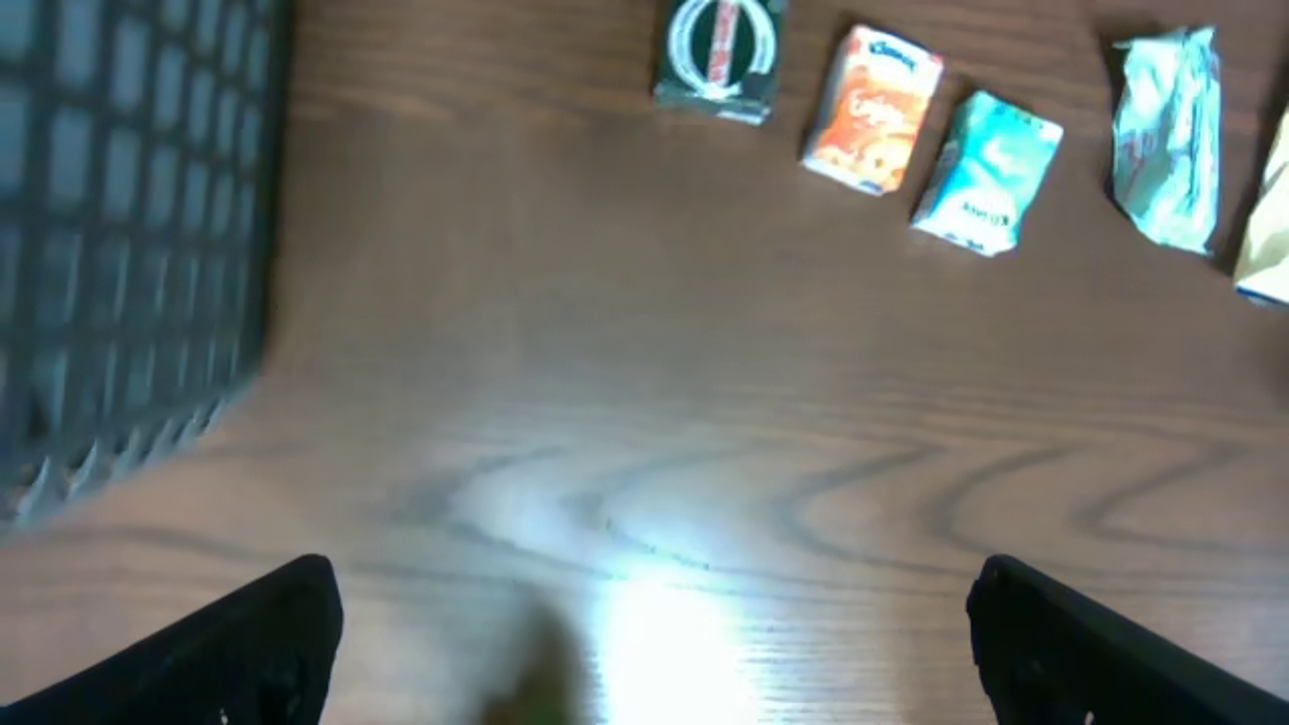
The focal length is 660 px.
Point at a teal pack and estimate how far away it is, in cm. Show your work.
Location: (989, 170)
Edge pixels: (958, 244), (1016, 107)
Apparent size = sqrt((1016 - 958)^2 + (244 - 107)^2) = 149 px
Real size ≈ 7.6 cm
Distance from the camera = focal length * real size / apparent size = 660 * 7.6 / 149 = 33.7 cm
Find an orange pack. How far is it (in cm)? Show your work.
Location: (875, 107)
Edge pixels: (821, 94), (921, 127)
Apparent size = sqrt((921 - 821)^2 + (127 - 94)^2) = 105 px
Real size ≈ 5.5 cm
Distance from the camera = focal length * real size / apparent size = 660 * 5.5 / 105 = 34.6 cm
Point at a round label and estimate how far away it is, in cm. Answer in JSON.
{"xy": [720, 47], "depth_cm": 33.8}
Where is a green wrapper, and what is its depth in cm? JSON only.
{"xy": [1167, 137], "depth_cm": 35.0}
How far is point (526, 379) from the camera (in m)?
0.370
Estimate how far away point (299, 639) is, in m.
0.085
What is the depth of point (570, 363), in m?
0.371
